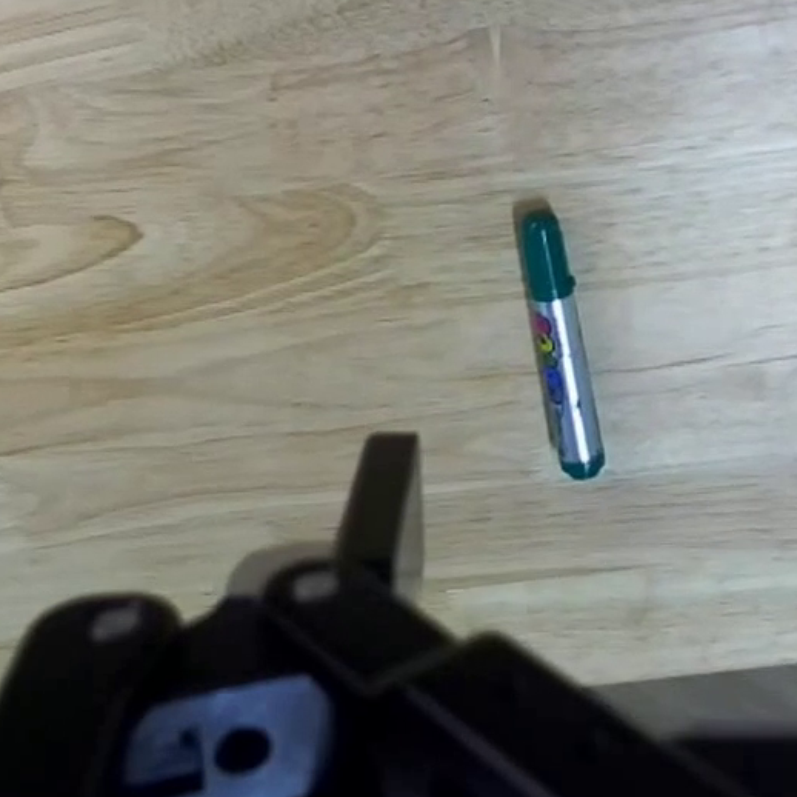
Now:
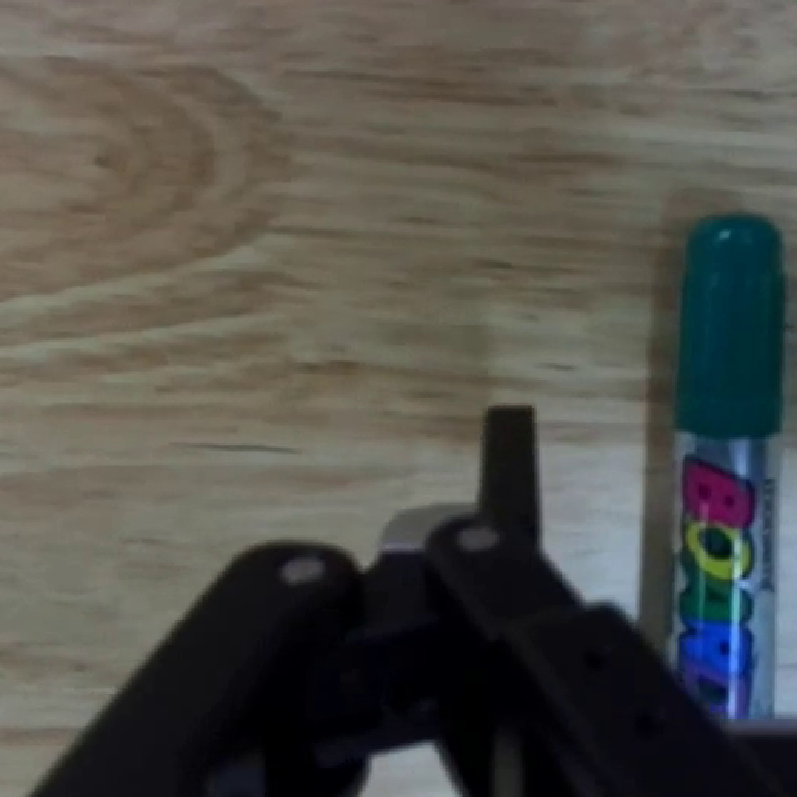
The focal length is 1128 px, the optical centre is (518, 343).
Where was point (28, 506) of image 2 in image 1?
[313, 352]
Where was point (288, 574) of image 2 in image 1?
on the gripper
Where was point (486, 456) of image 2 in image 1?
on the gripper
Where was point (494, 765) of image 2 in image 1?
on the gripper
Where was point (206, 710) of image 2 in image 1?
on the gripper
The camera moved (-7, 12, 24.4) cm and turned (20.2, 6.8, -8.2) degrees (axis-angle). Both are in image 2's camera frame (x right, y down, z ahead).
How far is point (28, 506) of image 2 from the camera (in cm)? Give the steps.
Same point in image 1: (313, 352)
Lens distortion: small
With the camera's turn undone = (313, 352) rotated by (-20.2, -6.8, 8.2) degrees = (122, 730)
Parallax in y = 730 − 506 = 224 px
Pixels from centre = 730 − 343 = 387 px
Depth = (focal length × move down − pixels from centre × move ahead) / parallax = (1128 × 12 − 387 × 24.4) / 224 = (13536 − 9442.8) / 224 = 4093.2 / 224 = 18.3 cm
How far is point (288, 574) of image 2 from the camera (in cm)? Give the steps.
Same point in image 1: it moves with the camera, so can't triangulate
Estimated depth ≈ 11.4 cm
